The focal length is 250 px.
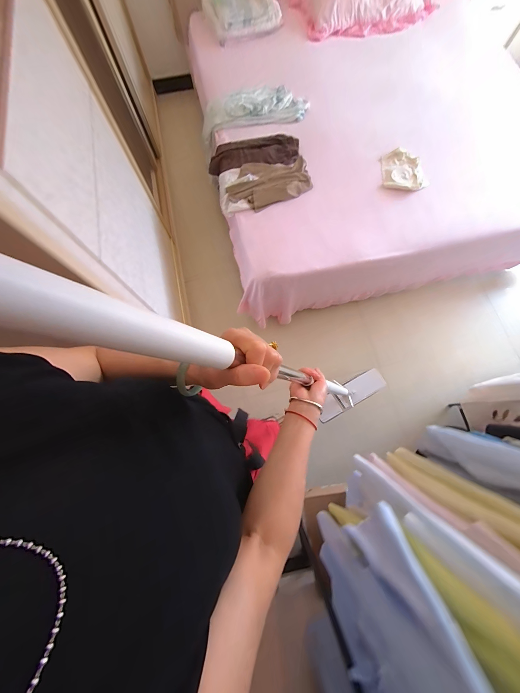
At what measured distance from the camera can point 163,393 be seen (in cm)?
39.8

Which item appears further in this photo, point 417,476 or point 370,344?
point 370,344

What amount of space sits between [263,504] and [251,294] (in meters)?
0.931

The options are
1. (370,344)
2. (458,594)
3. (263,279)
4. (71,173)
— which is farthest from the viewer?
(370,344)

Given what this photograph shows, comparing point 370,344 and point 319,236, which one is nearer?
point 319,236

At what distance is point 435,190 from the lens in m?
1.176

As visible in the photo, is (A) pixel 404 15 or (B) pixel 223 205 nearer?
(B) pixel 223 205

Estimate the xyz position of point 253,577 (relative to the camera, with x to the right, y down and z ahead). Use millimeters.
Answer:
(-7, 247, 266)

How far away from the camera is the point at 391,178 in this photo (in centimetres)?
120.0

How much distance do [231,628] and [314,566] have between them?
0.963m

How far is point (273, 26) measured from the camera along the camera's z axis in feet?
4.919

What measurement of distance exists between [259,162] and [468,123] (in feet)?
3.976

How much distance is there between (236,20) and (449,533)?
2436mm

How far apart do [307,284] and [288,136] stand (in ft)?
2.451

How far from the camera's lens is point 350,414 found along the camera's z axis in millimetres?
1262

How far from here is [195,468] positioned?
1.213 feet

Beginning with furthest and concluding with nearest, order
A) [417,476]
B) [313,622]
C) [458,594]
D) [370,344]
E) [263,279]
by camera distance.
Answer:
[370,344] > [263,279] > [313,622] > [417,476] > [458,594]

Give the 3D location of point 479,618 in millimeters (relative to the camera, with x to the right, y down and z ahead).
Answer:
(279, 347, 317)

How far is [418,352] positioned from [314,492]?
0.984 m

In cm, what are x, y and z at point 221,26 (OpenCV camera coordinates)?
(-22.8, -187.1, 145.7)

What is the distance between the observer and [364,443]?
119.3 cm

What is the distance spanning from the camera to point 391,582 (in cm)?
37.1

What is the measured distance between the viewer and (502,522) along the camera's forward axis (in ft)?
1.496
